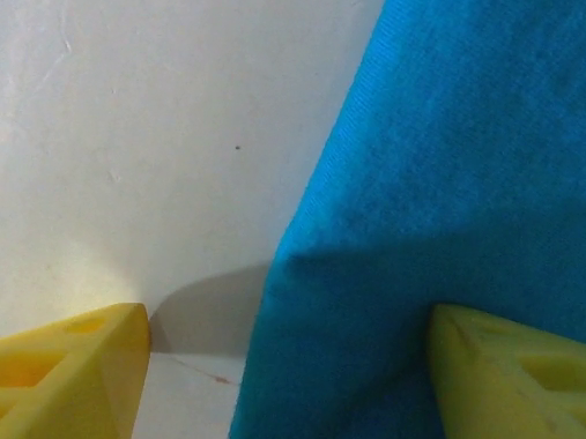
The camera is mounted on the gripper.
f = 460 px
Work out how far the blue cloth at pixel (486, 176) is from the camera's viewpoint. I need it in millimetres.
83 millimetres
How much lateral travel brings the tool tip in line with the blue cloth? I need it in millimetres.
right: 35 millimetres
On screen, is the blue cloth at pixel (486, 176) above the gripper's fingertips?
yes
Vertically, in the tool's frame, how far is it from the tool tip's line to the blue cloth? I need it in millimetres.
up: 33 millimetres
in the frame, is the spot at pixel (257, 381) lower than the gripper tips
yes
